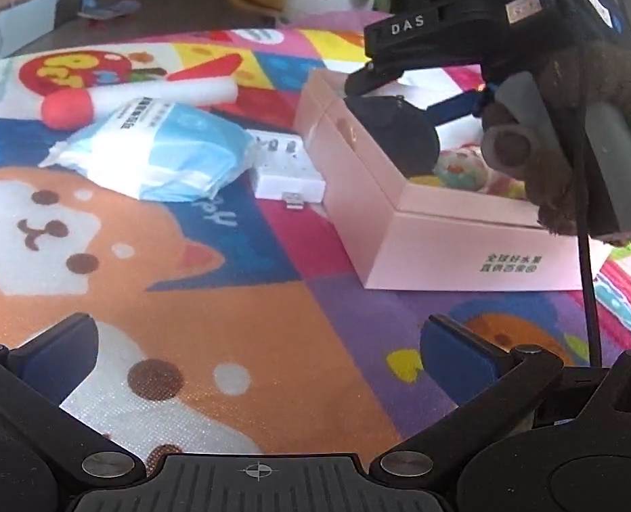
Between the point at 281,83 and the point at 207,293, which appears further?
the point at 281,83

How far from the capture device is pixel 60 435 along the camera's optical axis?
66mm

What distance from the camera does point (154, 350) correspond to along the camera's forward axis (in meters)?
0.210

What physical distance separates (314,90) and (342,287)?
17.4cm

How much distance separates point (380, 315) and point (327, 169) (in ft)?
0.393

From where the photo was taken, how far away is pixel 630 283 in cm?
45.1

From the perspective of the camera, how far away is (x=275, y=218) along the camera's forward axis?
321 mm

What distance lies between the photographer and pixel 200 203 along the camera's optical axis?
309 mm

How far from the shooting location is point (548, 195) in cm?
22.5

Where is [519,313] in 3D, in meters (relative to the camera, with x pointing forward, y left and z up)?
(0.307, -0.132, -0.039)

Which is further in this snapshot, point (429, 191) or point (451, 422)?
point (429, 191)

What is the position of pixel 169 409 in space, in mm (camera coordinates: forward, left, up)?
(189, 56, -62)

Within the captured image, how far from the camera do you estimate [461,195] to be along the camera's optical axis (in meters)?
0.261

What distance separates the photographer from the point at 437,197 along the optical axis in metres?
0.258

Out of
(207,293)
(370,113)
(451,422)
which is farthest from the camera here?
(370,113)

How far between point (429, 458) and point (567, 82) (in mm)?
202

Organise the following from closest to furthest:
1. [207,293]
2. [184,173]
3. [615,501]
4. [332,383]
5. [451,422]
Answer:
[615,501], [451,422], [332,383], [207,293], [184,173]

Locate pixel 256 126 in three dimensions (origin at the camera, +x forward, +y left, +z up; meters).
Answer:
(0.389, 0.046, 0.102)

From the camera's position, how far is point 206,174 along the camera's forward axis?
0.288 m

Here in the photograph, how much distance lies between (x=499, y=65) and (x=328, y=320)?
0.165 metres

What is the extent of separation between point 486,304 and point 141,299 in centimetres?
20.5
